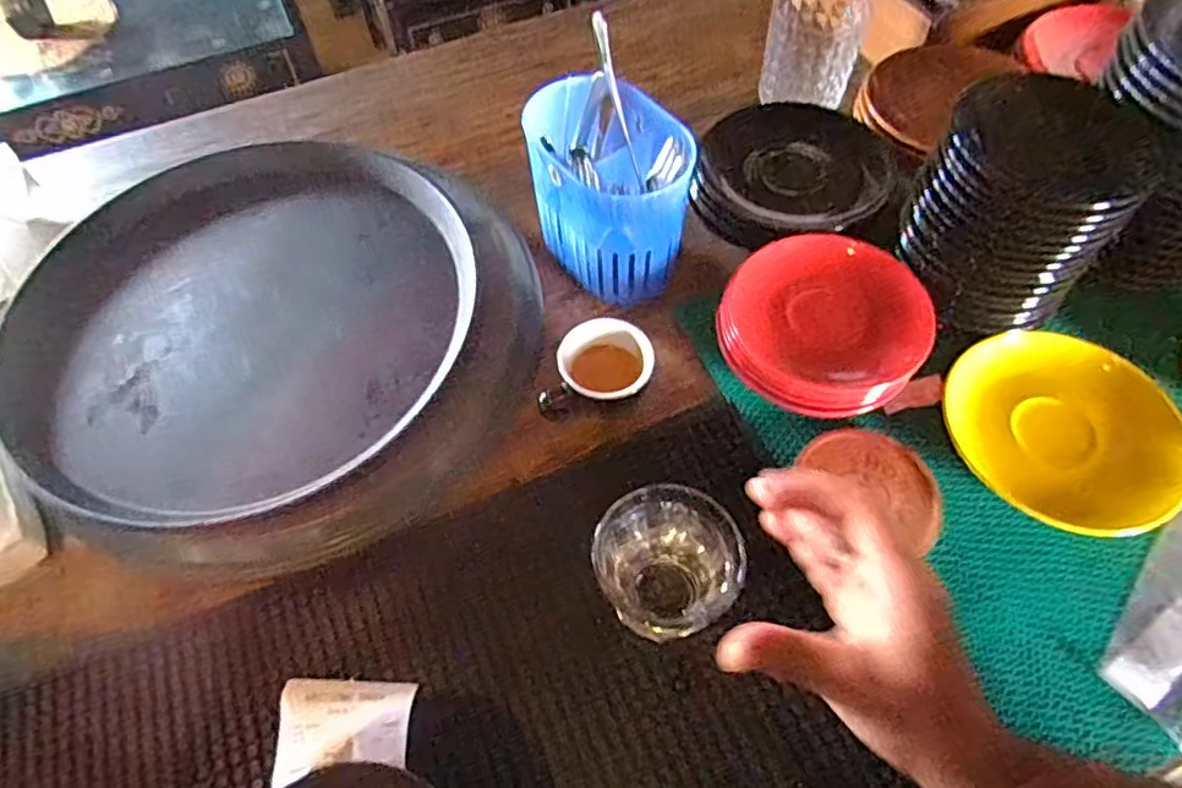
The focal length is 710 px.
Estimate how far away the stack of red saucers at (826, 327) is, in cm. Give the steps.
Opposite edges: (715, 327), (937, 327)
Physical size ≈ 15.7 cm
Apparent size = 937 - 715 = 222 px
Distance from the camera = focal length · physical size / apparent size = 710 · 15.7 / 222 = 50.2 cm
